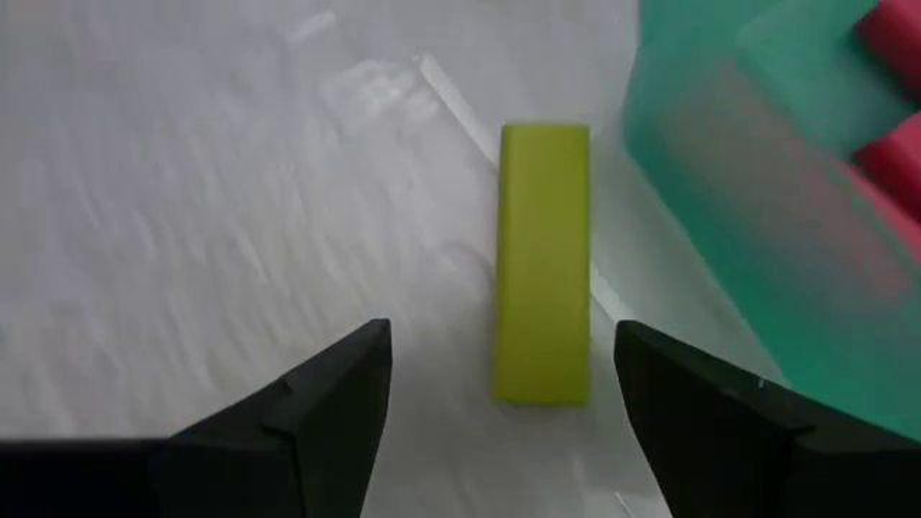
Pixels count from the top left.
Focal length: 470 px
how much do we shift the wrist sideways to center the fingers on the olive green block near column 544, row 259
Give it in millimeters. Right 13 millimeters.
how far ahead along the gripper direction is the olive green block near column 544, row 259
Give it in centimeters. 2.2 centimeters.
